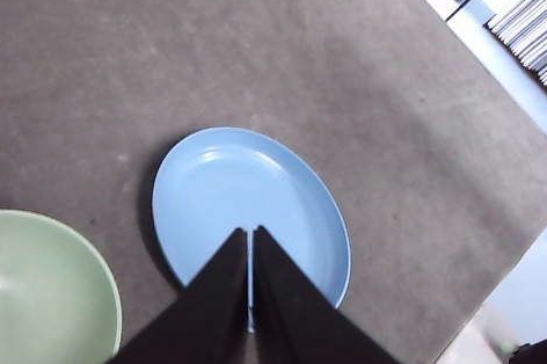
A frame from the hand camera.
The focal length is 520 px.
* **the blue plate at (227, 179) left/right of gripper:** left
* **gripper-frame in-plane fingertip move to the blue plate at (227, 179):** 0.024m to the left / 0.164m down
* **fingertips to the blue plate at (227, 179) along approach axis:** 0.350m
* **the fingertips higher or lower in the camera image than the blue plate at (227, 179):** lower
